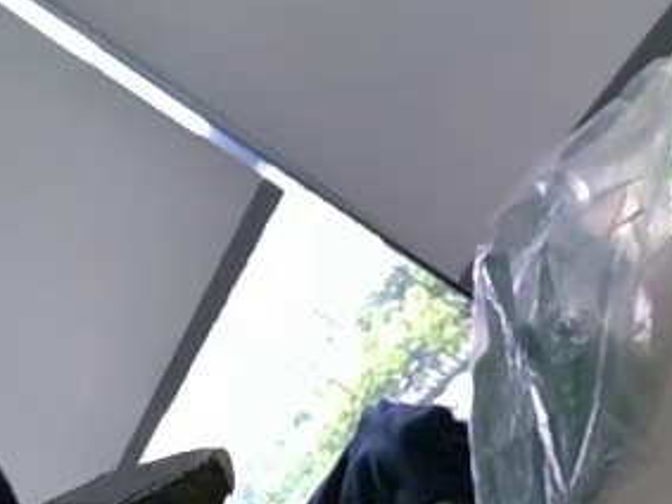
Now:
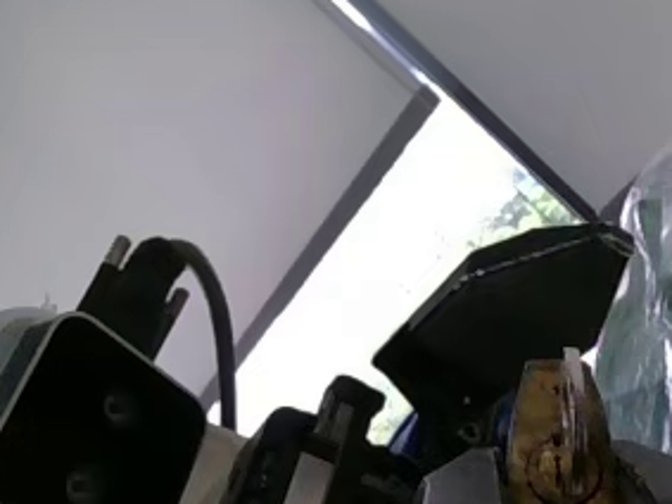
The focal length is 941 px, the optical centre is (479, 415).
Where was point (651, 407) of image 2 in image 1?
[529, 455]
